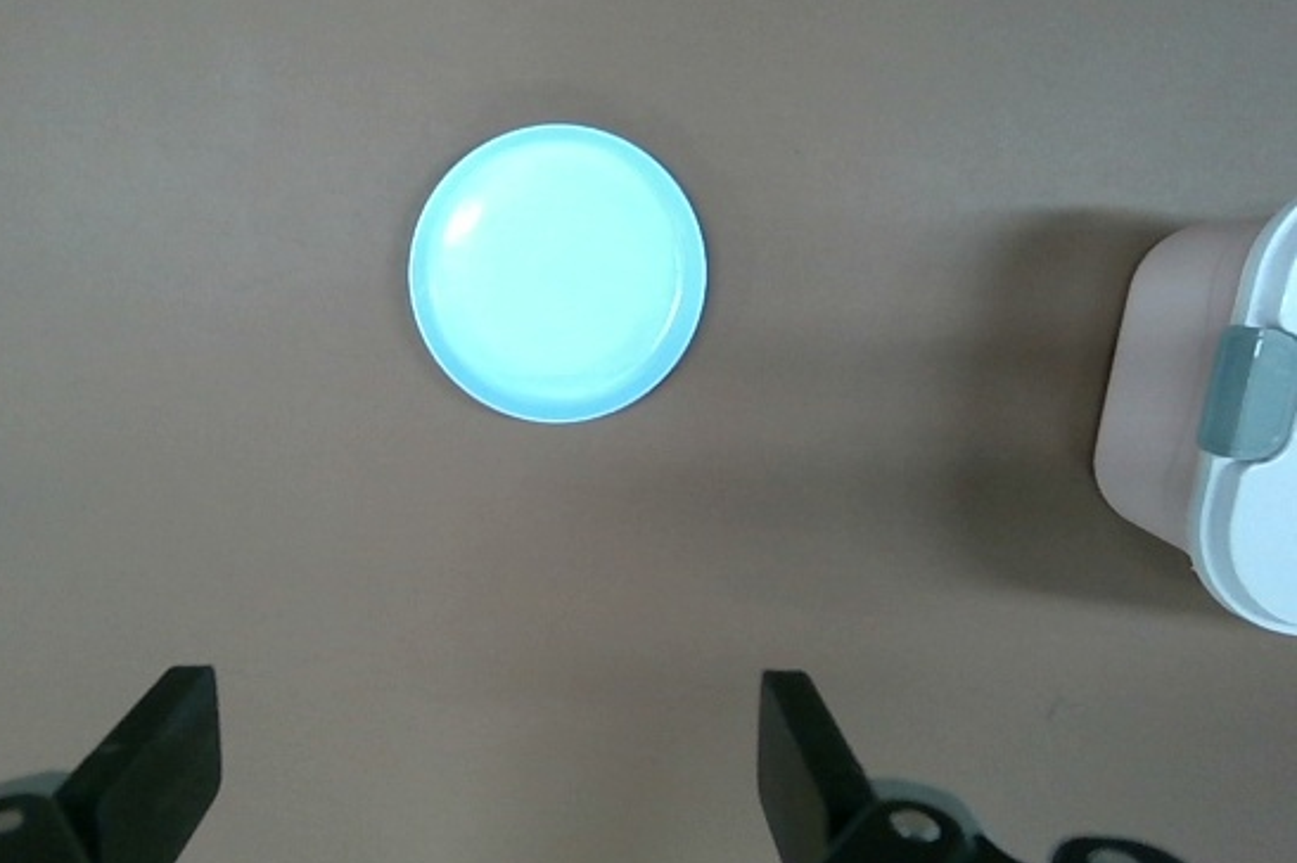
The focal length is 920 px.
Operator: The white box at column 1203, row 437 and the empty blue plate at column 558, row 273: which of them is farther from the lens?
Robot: the empty blue plate
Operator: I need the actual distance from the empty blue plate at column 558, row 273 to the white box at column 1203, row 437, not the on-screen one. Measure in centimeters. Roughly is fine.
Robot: about 36cm
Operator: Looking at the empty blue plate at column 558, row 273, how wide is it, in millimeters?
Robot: about 188mm
